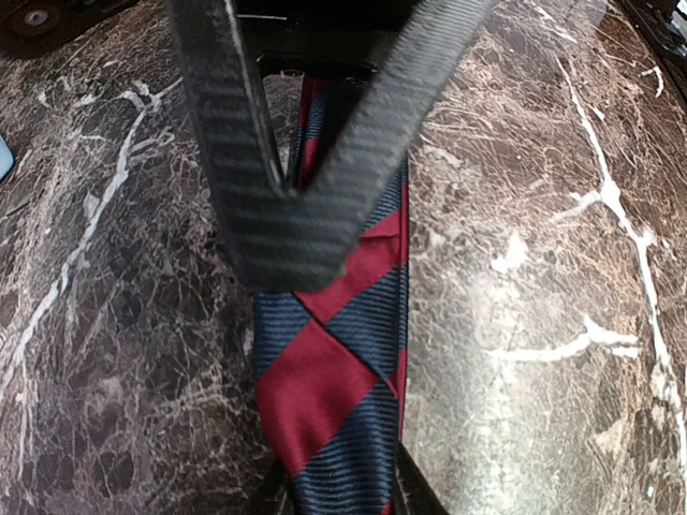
Report the depth value at pixel (588, 314). I need it in meters. Format: JSON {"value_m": 0.114}
What is the true 3D distance from pixel (613, 307) to pixel (467, 361) in meters? Format: JSON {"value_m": 0.068}
I want the depth gap: how far behind pixel (321, 324) is pixel (536, 359) in meters? Format: JSON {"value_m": 0.027}
between pixel (613, 307) and pixel (140, 171) which is further from camera
Format: JSON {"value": "pixel (140, 171)"}
What is the depth value of pixel (70, 77) in meters? Format: JSON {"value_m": 0.164}
